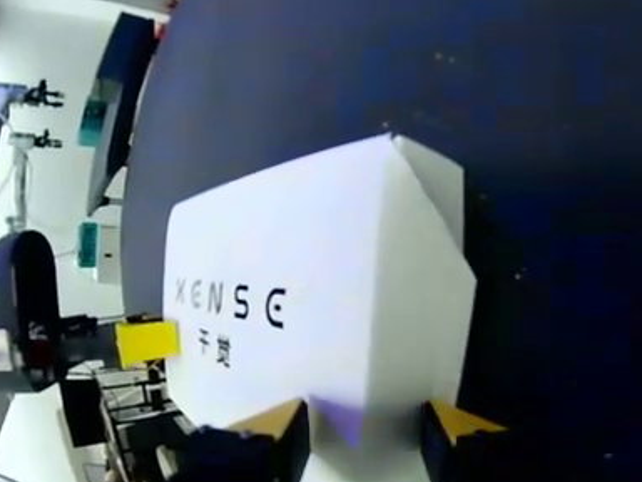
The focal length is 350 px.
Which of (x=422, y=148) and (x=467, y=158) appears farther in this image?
(x=467, y=158)

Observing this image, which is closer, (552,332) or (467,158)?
(552,332)

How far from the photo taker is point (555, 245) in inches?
3.81

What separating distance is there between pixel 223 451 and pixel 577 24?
0.182 metres

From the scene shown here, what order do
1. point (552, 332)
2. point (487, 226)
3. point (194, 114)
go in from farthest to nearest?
point (194, 114) → point (487, 226) → point (552, 332)

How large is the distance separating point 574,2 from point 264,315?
178 mm

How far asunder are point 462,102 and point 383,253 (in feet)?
0.262

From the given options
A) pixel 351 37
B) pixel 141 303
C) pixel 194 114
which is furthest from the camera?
pixel 141 303

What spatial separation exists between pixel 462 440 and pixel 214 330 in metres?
0.130

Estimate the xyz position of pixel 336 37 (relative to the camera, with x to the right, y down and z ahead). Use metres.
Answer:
(0.007, -0.126, 0.191)

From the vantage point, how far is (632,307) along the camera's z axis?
2.93 inches

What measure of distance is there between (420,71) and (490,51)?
0.116ft

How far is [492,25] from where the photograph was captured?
117 millimetres

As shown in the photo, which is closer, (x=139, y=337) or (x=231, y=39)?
(x=139, y=337)

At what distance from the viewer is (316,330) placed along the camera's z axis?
0.351 feet

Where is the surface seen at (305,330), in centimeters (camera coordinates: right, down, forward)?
(-0.5, 2.9, 11.1)

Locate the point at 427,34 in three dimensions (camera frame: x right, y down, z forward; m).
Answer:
(0.048, -0.101, 0.142)

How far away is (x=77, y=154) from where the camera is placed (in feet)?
7.993

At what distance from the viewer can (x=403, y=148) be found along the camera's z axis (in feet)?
0.328

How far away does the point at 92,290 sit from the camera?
8.326ft

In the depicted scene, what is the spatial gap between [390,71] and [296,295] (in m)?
0.118

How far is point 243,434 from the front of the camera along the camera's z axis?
78 millimetres

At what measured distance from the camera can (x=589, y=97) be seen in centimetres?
8.8
